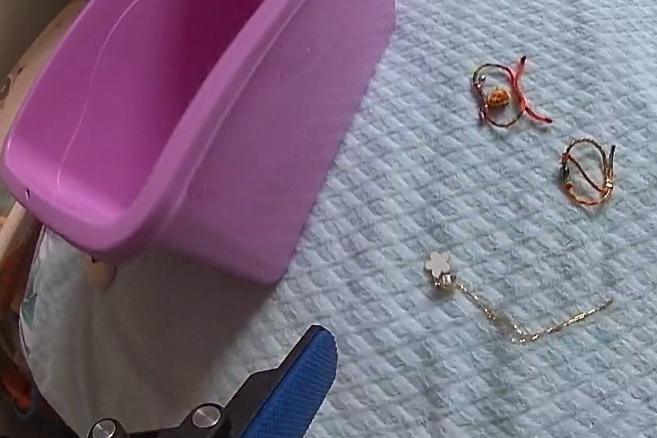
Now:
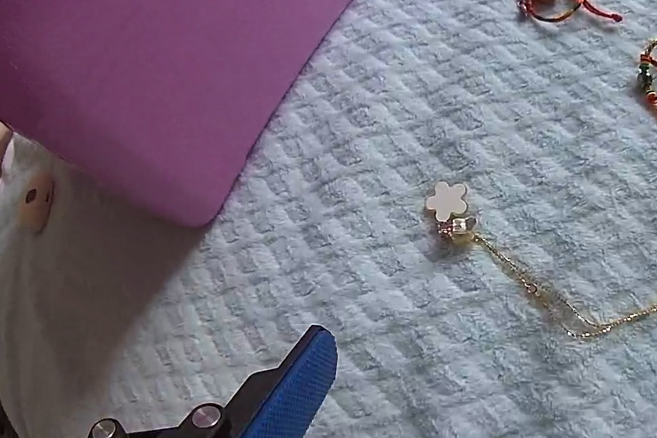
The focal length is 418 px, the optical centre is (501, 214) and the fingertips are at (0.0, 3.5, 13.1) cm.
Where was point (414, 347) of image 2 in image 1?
[425, 352]
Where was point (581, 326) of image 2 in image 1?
[520, 336]
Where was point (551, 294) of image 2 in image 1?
[502, 317]
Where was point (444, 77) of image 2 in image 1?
[430, 175]
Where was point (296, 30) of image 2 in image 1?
[321, 134]
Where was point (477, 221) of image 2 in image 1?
[457, 276]
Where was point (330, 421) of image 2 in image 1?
[377, 399]
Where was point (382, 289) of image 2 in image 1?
[403, 319]
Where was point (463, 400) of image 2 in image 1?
[455, 380]
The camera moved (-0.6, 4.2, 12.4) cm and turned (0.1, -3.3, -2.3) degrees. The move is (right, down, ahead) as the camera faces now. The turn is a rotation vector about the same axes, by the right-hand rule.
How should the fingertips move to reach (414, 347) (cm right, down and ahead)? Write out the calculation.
Same point in image 1: (425, 352)
Lens distortion: too large to triangulate
Estimated depth ≈ 16.7 cm
Right of the camera ≈ -3.6 cm
Down from the camera ≈ 5.6 cm
From the fingertips = (right, down, depth) - fingertips = (-3.6, 5.6, 16.7) - (0.0, 3.5, 13.1) = (-3.6, 2.1, 3.6) cm
Between the fingers? no
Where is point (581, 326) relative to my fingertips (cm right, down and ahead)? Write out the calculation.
Same point in image 1: (520, 336)
Lens distortion: small
Corrected for the turn = (520, 336) rotated by (-0.1, 3.3, 2.3) degrees = (539, 338)
Shift in x = 539 - 581 = -42 px
Pixels from centre = 539 - 501 = 38 px
Depth = (focal length * move right - pixels from centre * move ahead) / shift = (418 * (-0.6) - 38 * 12.4) / (-42) = (-250.8 - 471.2) / (-42) = -722 / (-42) = 17.2 cm
Right of the camera ≈ 3.4 cm
Down from the camera ≈ 4.8 cm
From the fingertips = (right, down, depth) - fingertips = (3.4, 4.8, 17.2) - (0.0, 3.5, 13.1) = (3.4, 1.3, 4.1) cm
Between the fingers? no
